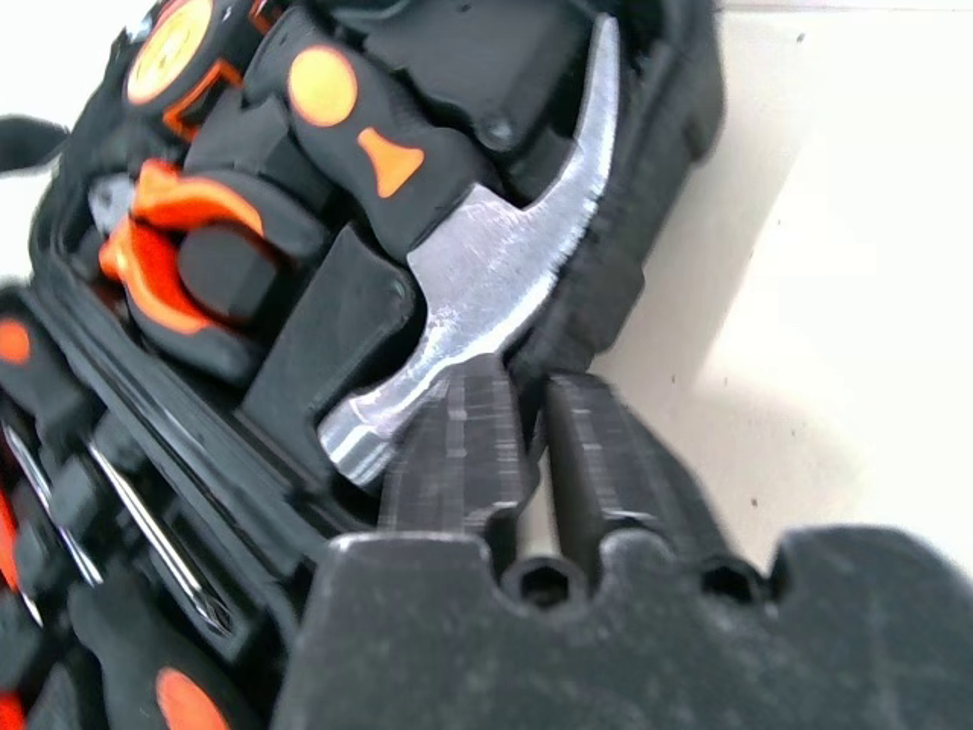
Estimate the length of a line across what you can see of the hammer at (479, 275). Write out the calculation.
Actual size: about 8.4 cm
Opposite edges: (330, 458), (618, 105)
Size in the image = sqrt((618 - 330)^2 + (458 - 105)^2) = 456 px
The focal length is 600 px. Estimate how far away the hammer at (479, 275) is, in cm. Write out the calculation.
Distance = focal length * actual size / size in the image = 600 * 8.4 / 456 = 11.1 cm
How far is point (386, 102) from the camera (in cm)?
13.9
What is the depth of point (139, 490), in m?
0.160
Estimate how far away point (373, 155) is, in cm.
13.5
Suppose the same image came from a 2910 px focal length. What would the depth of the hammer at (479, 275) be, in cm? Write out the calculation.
Distance = focal length * actual size / size in the image = 2910 * 8.4 / 456 = 53.6 cm
